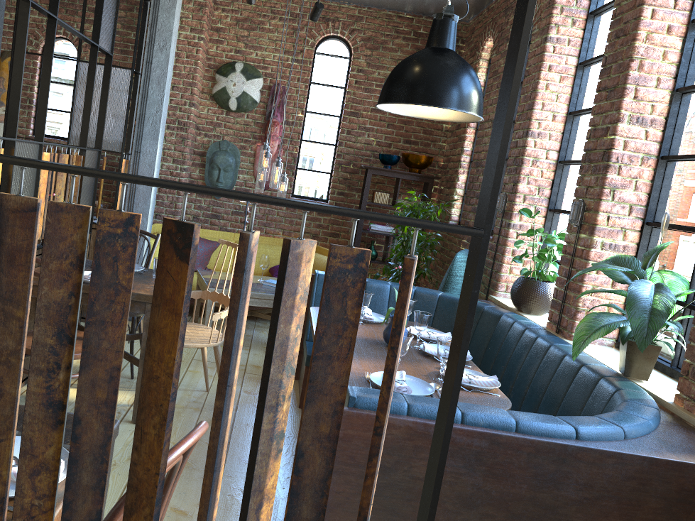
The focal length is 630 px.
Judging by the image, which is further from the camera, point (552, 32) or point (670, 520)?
point (552, 32)

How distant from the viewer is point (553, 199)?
461 cm

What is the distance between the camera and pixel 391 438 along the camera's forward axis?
6.37ft

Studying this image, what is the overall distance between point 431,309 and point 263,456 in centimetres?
350

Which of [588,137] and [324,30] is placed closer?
[588,137]

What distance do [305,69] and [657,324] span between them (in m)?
4.91

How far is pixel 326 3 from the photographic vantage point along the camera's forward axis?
6.52m

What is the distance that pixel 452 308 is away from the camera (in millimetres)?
4287

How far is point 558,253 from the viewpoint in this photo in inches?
165

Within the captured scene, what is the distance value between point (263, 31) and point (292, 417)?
14.2 feet

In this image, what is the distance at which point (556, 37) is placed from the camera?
14.7ft

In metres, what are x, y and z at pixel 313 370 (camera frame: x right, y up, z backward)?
(-0.05, -0.16, -0.91)

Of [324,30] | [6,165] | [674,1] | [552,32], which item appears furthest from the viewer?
[324,30]

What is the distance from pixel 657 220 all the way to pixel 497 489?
6.60ft

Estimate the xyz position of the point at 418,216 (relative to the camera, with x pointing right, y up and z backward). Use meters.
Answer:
(0.62, 0.39, -5.59)

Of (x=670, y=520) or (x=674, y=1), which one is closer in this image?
(x=670, y=520)

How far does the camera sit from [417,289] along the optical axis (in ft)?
14.4

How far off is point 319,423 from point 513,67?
22.4 inches

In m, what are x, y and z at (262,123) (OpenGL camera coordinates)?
(-0.92, 1.47, -6.62)

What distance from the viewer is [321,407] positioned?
0.92 m

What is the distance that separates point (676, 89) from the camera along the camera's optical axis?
131 inches

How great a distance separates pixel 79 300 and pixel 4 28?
6741mm

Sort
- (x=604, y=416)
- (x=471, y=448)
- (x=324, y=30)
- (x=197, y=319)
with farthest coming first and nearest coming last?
(x=324, y=30) → (x=197, y=319) → (x=604, y=416) → (x=471, y=448)
